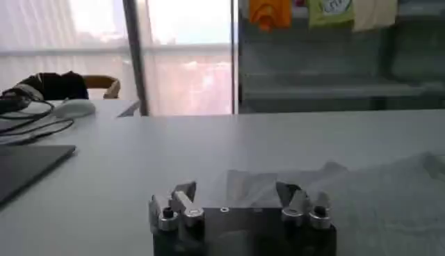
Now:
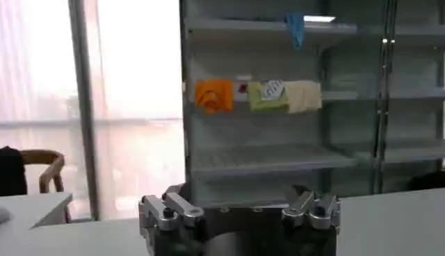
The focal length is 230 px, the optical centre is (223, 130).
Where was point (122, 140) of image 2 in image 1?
[169, 68]
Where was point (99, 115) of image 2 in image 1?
[147, 44]
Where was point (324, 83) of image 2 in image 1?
[398, 0]
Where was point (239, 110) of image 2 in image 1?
[292, 34]
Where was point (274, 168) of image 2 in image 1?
[328, 93]
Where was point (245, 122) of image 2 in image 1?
[297, 48]
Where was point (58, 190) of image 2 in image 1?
hidden
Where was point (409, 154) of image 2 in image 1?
out of view
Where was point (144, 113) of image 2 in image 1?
[190, 40]
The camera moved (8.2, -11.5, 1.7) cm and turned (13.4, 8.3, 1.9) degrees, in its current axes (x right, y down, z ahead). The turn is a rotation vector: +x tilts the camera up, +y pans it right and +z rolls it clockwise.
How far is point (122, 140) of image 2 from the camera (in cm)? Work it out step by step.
In image 1: (169, 68)
Lens distortion: small
Without the rotation = (169, 68) rotated by (-13.4, -8.3, -1.9) degrees = (134, 124)
Shift in y = 124 - 140 = -16 px
Pixels from centre = 124 - 130 = -6 px
Depth = (focal length * move down - pixels from centre * move ahead) / shift = (230 * (-11.5) - (-6) * 1.7) / (-16) = (-2645 - (-10.2)) / (-16) = -2634.8 / (-16) = 164.7 cm
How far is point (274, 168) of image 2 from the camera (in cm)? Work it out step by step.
In image 1: (328, 93)
Lens distortion: small
Without the rotation = (328, 93) rotated by (-13.4, -8.3, -1.9) degrees = (289, 145)
Shift in y = 145 - 168 = -23 px
Pixels from centre = 145 - 130 = 15 px
Depth = (focal length * move down - pixels from centre * move ahead) / shift = (230 * (-11.5) - 15 * 1.7) / (-23) = (-2645 - 25.5) / (-23) = -2670.5 / (-23) = 116.1 cm
